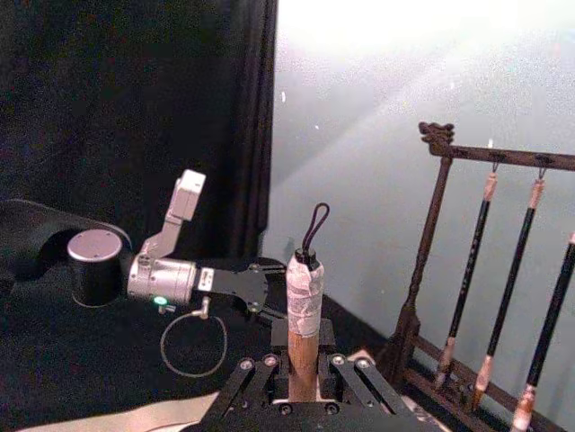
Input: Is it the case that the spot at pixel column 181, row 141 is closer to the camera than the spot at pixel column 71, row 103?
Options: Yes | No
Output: No
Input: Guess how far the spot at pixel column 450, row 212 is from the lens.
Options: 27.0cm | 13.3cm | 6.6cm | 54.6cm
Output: 54.6cm
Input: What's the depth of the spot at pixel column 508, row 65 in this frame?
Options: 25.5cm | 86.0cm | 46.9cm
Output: 46.9cm
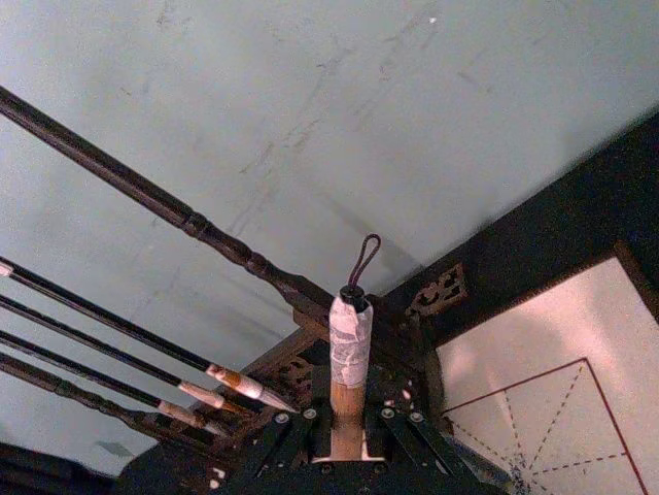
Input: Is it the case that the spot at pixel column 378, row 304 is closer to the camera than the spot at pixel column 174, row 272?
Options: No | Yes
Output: Yes
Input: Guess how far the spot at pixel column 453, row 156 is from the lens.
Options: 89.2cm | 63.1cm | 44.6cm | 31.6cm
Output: 31.6cm
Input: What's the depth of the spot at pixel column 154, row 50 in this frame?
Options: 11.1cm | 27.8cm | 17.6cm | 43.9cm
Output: 27.8cm
